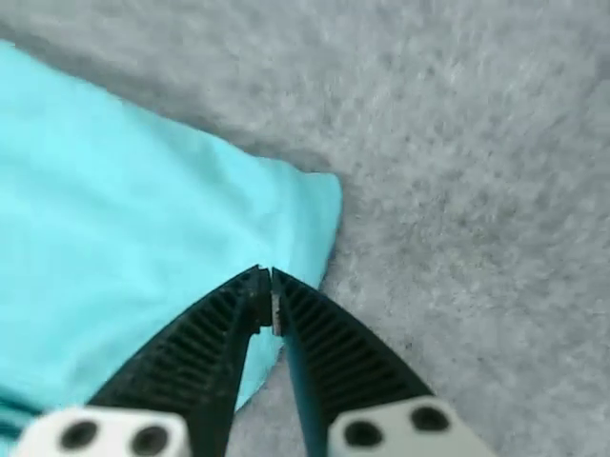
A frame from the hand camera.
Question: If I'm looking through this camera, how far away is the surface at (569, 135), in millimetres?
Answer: Roughly 157 millimetres.

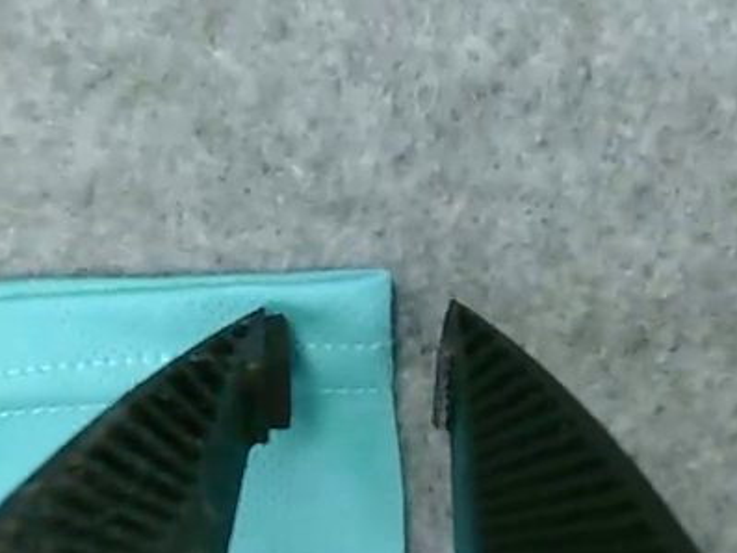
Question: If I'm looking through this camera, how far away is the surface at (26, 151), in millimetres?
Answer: Roughly 140 millimetres.

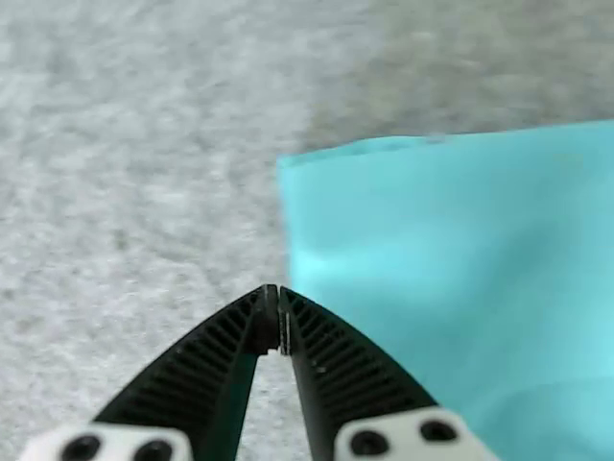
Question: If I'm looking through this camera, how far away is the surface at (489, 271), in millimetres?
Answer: Roughly 159 millimetres.

